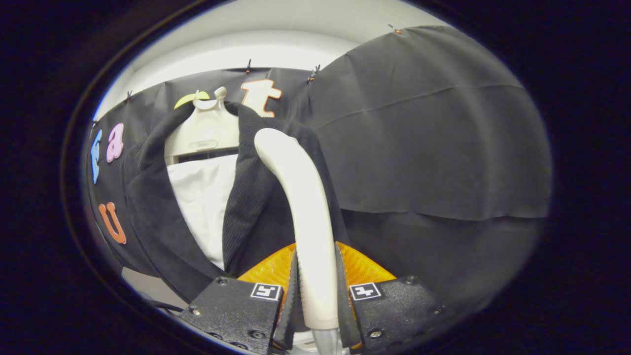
Operator: How far does the garment steamer seen at (300, 197) sit from the white shirt seen at (204, 197)?
a) 0.17 meters b) 0.34 meters c) 0.68 meters
Robot: a
Operator: In this photo, does the white shirt seen at (204, 197) lie less than 0.1 meters from the point the shot was taken from?
a) Yes b) No
Robot: b
Operator: How far is the surface at (335, 212) from where the picture was taken?
a) 0.21 meters b) 0.30 meters
Robot: b
Operator: Which is closer: the garment steamer seen at (300, 197), the surface at (290, 65)?
a) the surface at (290, 65) b) the garment steamer seen at (300, 197)
Robot: b
Operator: How far is the surface at (197, 231) located from the surface at (408, 205)?
a) 1.05 meters b) 0.23 meters c) 0.11 meters d) 0.49 meters
Robot: d
